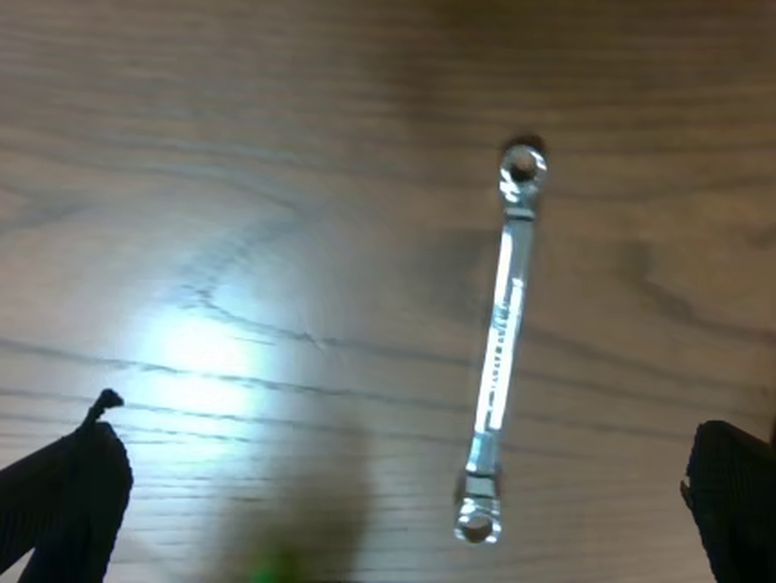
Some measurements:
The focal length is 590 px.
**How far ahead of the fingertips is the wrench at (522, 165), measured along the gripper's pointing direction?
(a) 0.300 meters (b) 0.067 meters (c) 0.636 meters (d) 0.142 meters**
d

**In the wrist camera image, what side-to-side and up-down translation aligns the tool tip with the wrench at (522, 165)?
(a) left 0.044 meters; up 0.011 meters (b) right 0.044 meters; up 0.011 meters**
b

